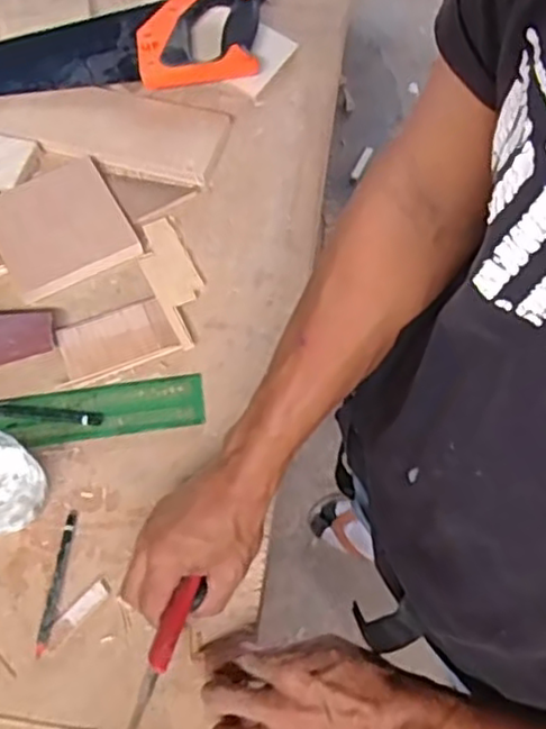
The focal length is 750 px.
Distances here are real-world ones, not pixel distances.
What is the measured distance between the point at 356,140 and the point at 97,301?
1168 mm

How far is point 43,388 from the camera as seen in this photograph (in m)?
0.657

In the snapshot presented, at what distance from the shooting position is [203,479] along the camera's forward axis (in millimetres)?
542

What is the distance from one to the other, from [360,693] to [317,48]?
645 millimetres

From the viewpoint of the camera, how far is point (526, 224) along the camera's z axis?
0.891 ft

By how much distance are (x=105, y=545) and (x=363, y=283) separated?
30.3 centimetres

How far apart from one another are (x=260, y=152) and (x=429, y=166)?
15.05 inches

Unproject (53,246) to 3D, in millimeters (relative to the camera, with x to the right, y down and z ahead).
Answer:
(-203, -109, 694)

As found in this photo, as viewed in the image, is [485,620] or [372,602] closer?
[485,620]

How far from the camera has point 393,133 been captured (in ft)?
5.655

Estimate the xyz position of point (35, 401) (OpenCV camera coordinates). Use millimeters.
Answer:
(-204, 31, 650)

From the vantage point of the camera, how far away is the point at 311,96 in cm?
78.3

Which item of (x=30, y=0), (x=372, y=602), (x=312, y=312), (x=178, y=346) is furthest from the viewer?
(x=372, y=602)

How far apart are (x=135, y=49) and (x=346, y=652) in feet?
2.027

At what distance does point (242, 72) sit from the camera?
0.768 meters

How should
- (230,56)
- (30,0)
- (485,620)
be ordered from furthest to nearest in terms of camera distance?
1. (30,0)
2. (230,56)
3. (485,620)

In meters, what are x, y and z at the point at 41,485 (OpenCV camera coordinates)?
(-0.183, 0.096, 0.602)

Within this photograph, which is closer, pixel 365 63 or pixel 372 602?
pixel 372 602

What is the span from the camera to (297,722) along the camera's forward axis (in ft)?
1.594

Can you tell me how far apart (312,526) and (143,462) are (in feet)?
2.597

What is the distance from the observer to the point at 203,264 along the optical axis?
0.701 metres

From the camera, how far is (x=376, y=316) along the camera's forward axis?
45.8 centimetres

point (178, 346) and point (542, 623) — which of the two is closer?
point (542, 623)
